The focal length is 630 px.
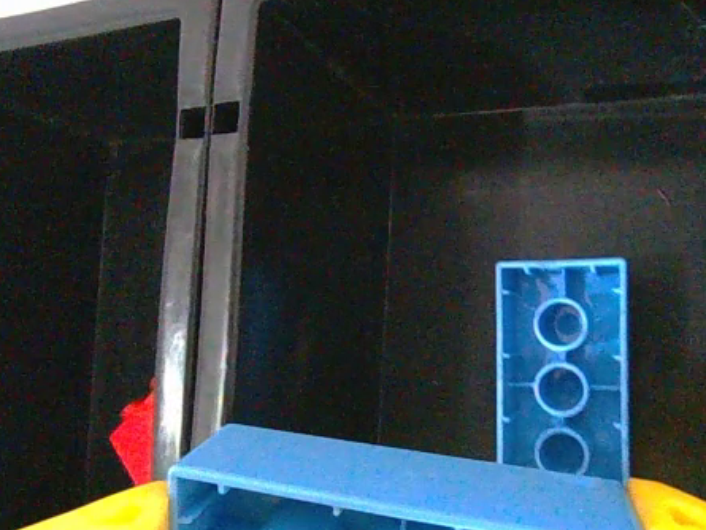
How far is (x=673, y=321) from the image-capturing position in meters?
0.16

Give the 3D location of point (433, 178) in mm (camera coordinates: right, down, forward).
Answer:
(25, -27, 192)

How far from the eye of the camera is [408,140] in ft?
0.65

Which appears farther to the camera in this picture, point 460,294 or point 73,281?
point 73,281

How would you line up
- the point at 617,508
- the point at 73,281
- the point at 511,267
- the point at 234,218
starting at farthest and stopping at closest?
the point at 73,281
the point at 511,267
the point at 234,218
the point at 617,508

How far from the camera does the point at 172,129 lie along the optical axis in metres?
0.22

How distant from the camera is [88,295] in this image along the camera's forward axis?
0.798ft

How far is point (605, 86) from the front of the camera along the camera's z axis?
16.3cm

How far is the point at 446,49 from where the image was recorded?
0.493ft

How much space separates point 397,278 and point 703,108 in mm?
97

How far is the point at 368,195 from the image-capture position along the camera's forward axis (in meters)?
0.18

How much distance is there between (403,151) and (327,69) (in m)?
0.05

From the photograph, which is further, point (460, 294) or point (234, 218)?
point (460, 294)

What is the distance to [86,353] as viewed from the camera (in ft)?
0.79

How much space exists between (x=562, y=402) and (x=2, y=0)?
0.30 metres

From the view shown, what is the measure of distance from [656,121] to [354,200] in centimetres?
8.5

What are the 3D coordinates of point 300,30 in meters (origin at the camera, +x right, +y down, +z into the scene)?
(-0.012, -0.054, 0.145)

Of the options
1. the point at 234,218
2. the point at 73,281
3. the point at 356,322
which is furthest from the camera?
the point at 73,281

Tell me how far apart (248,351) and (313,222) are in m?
0.04

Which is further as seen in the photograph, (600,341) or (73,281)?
(73,281)

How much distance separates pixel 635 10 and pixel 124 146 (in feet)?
0.61

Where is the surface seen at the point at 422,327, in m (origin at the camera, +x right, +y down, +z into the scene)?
(0.021, 0.019, 0.187)

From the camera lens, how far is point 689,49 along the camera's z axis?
138 millimetres
